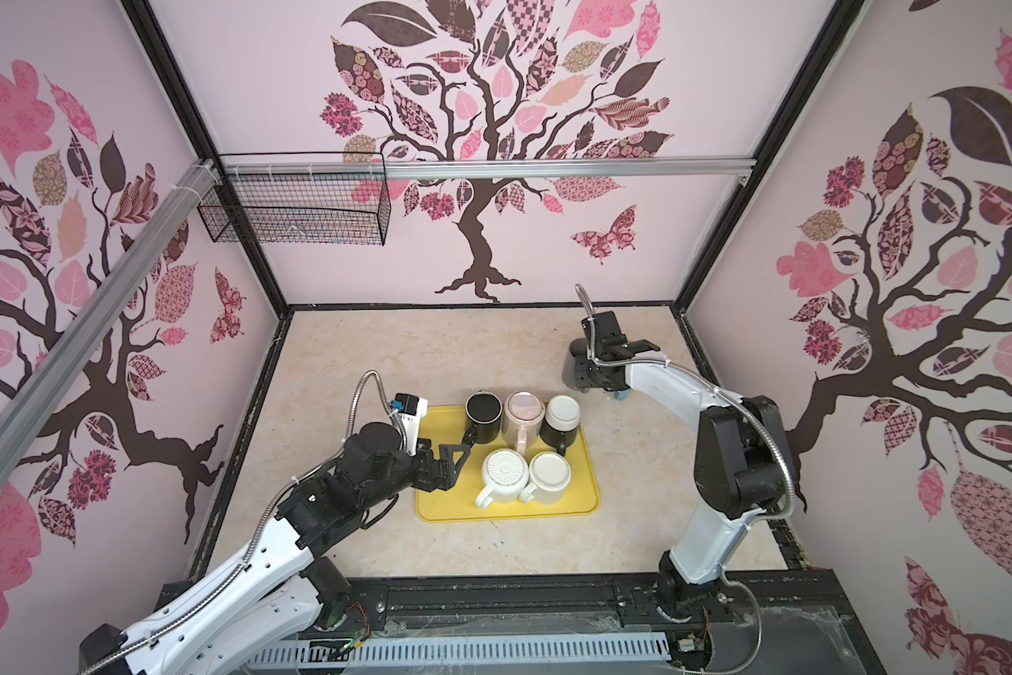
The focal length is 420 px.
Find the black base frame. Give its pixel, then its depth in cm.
(626, 606), 74.6 cm
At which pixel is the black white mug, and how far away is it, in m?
(559, 429), 0.900 m
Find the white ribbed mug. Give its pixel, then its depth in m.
(505, 474), 0.822 m
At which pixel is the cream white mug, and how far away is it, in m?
(550, 471), 0.839 m
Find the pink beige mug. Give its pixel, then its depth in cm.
(524, 414), 85.4 cm
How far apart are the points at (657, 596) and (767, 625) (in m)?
0.20
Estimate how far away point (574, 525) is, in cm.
85.1
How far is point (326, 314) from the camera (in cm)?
123.0
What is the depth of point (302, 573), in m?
0.65
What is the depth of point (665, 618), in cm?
73.1
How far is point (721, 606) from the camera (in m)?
0.75
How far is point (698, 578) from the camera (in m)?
0.63
